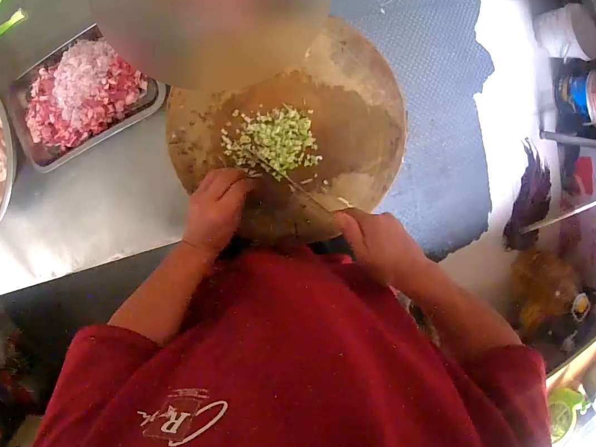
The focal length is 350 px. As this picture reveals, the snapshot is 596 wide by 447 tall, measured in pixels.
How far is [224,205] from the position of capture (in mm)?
450

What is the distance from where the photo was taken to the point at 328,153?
20.20 inches

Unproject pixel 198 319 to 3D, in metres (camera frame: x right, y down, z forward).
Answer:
(-0.121, 0.121, 0.408)

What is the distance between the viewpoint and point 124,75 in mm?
472

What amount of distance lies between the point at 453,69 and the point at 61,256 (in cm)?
155.7

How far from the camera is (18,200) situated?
1.787ft

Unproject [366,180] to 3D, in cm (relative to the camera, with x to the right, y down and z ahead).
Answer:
(10.8, -6.5, 52.7)

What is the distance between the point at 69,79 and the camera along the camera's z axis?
412mm

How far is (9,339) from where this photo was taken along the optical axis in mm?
1233

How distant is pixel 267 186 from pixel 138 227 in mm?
278

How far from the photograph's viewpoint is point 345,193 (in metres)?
0.529

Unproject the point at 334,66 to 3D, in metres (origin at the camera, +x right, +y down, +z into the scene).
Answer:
(0.062, -0.228, 0.469)

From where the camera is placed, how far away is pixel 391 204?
4.674 ft

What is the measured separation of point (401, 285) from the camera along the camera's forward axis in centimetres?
40.9
